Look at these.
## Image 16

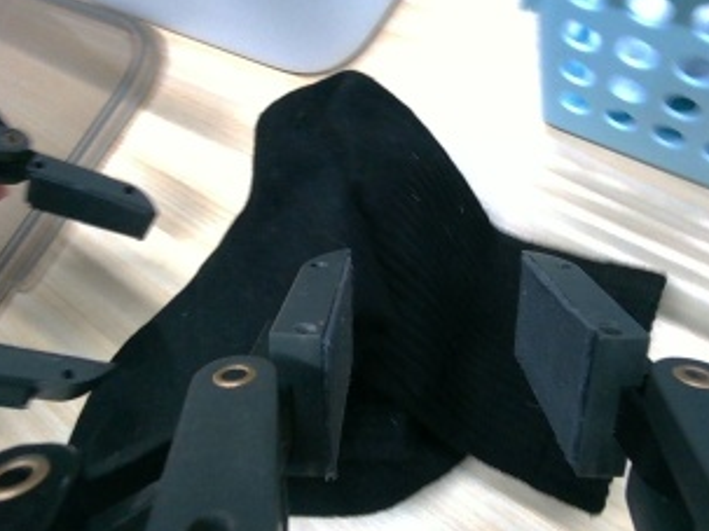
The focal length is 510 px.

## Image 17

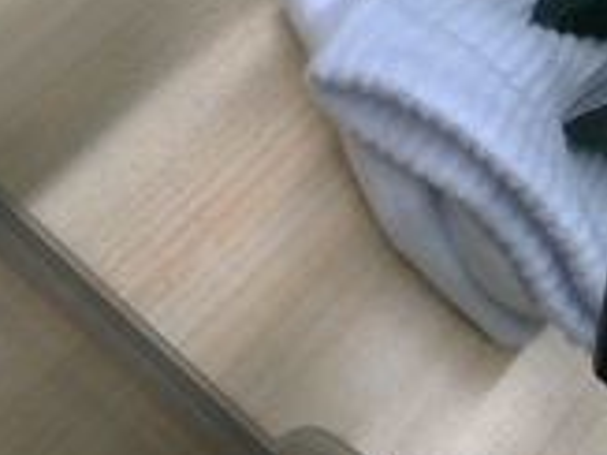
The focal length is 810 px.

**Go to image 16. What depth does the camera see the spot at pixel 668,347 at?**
5.8 inches.

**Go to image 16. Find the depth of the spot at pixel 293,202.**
7.1 inches.

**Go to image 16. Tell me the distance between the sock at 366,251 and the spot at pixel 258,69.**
4.9 inches.

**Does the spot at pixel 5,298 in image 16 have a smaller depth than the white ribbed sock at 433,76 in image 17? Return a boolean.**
False

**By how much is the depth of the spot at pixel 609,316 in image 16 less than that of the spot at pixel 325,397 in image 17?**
2.5 inches.

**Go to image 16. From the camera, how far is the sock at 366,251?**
6.4 inches.

